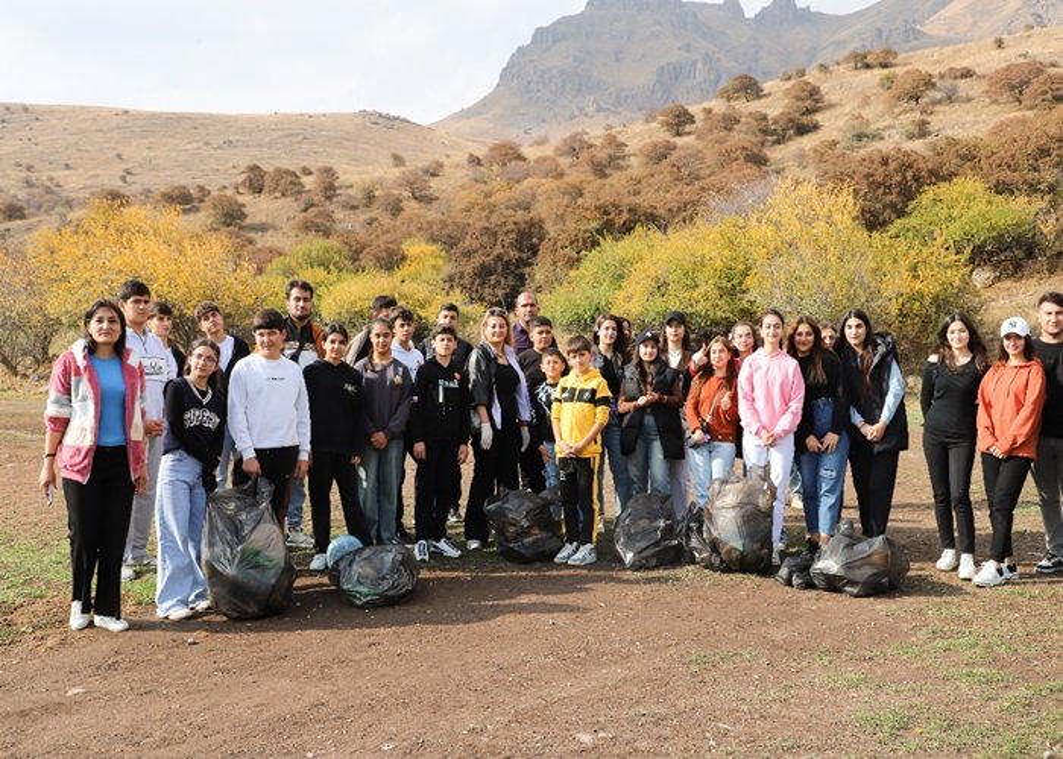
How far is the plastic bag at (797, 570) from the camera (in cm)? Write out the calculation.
Edges: (774, 576), (811, 576)
Actual size ≈ 25.3 cm
Size in pixels = 811 - 774 = 37 px
Focal length ≈ 850 px
Distance = focal length · actual size / size in pixels = 850 · 25.3 / 37 = 581.2 cm
